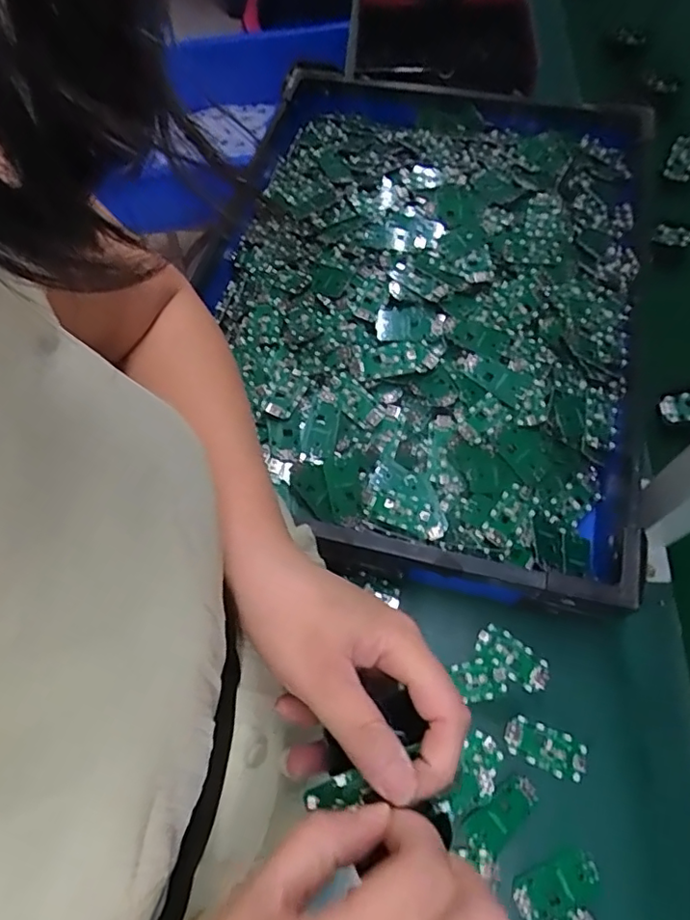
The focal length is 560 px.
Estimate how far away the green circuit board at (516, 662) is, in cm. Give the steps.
Opposite edges: (477, 638), (545, 689)
Physical size ≈ 7.4 cm
Apparent size = √((545 - 477)² + (689 - 638)²) = 85 px
Distance = focal length × physical size / apparent size = 560 × 7.4 / 85 = 48.8 cm
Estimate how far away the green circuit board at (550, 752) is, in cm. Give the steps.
Opposite edges: (504, 728), (586, 769)
Physical size ≈ 7.4 cm
Apparent size = √((586 - 504)² + (769 - 728)²) = 92 px
Distance = focal length × physical size / apparent size = 560 × 7.4 / 92 = 45.0 cm
